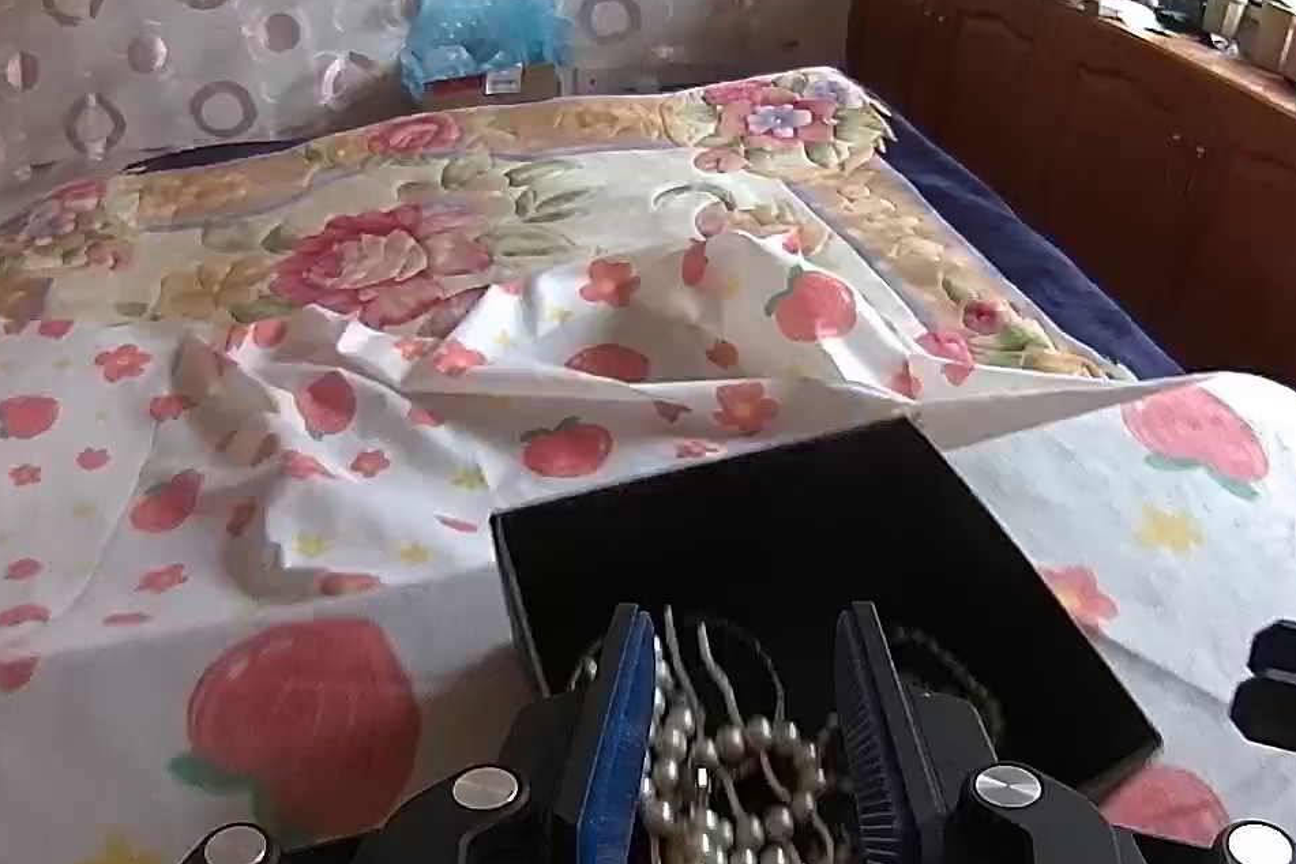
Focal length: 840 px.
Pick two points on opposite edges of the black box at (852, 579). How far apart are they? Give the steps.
True size ≈ 14.8 cm
Opposite edges: (499, 513), (1069, 620)
Size in the image = √((1069 − 499)² + (620 − 513)²) = 580 px
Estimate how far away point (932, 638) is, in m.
0.244
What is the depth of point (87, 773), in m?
0.177
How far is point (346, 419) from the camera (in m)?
0.685
